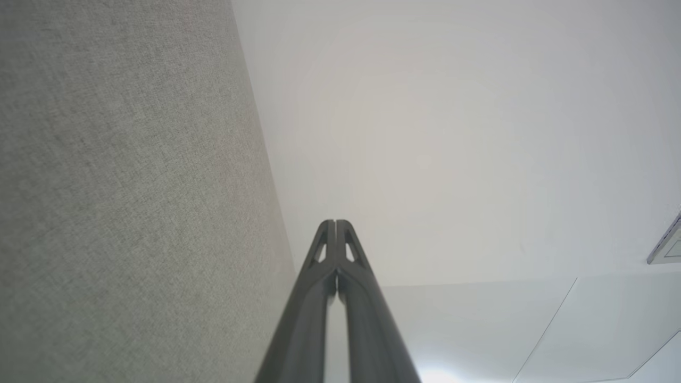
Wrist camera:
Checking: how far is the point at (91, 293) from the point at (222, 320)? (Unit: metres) about 0.119 m
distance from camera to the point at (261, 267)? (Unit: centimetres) about 30.5 cm
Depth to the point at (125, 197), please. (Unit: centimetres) about 15.0 cm
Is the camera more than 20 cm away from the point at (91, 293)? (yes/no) no
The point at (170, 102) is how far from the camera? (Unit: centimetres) about 18.7 cm
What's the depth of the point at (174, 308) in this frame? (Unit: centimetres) about 18.0 cm
